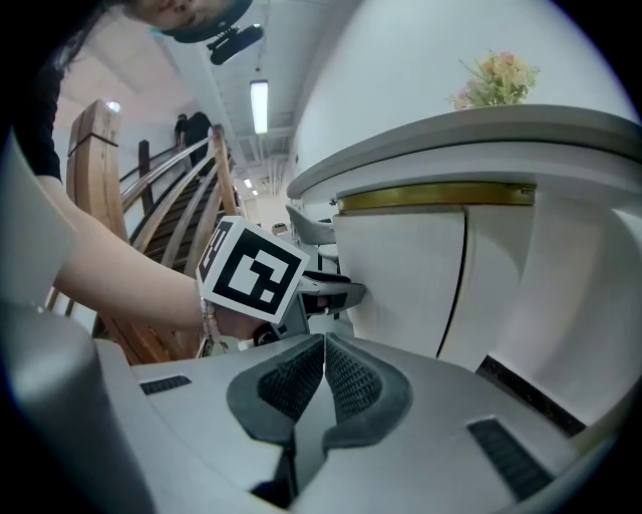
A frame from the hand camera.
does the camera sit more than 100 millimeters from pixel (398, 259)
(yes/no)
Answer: Yes
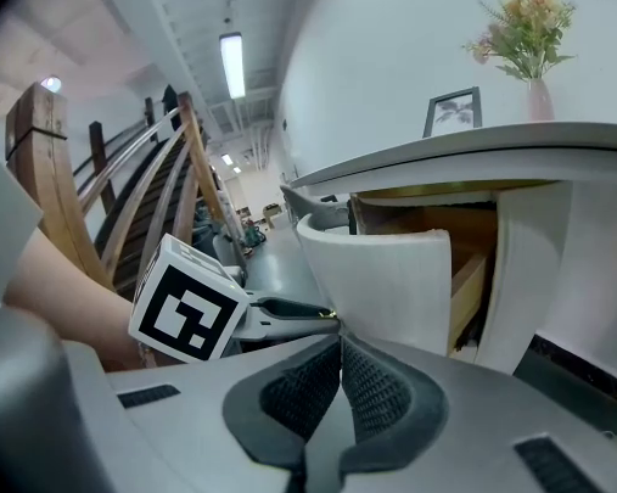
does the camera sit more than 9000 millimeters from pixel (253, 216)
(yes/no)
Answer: No
